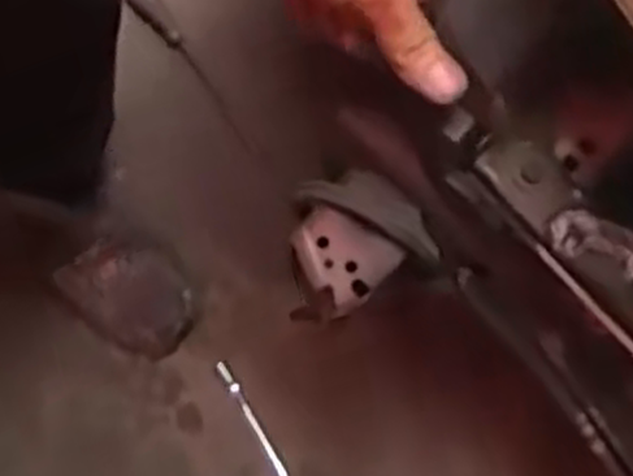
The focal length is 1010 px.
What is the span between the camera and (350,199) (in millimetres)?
544

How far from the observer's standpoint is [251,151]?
1.160 m

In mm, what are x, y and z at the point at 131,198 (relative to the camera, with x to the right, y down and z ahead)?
(-204, -44, 1111)

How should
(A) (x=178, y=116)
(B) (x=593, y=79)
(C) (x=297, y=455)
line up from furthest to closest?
1. (A) (x=178, y=116)
2. (C) (x=297, y=455)
3. (B) (x=593, y=79)

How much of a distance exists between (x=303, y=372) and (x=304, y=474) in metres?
0.104

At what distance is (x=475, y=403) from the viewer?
1066mm

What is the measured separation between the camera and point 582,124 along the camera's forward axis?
0.512 meters

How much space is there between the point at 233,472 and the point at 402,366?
207mm

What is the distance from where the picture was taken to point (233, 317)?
1085 mm

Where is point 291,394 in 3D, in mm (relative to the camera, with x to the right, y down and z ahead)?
(-26, 163, 1061)

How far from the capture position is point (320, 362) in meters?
1.075

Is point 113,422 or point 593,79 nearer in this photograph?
point 593,79

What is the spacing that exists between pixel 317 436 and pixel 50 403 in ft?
0.917

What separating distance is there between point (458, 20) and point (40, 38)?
294 mm

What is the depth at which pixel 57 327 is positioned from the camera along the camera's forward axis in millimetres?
1095

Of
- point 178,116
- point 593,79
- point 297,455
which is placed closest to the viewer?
point 593,79

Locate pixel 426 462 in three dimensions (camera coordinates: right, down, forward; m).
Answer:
(0.112, 0.228, 1.046)

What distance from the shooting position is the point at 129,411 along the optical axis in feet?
3.543

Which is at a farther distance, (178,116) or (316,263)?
(178,116)

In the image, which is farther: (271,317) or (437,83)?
(271,317)

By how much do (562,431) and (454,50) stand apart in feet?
2.307

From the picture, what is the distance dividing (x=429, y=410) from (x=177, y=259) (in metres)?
0.312

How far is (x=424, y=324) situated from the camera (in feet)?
3.582
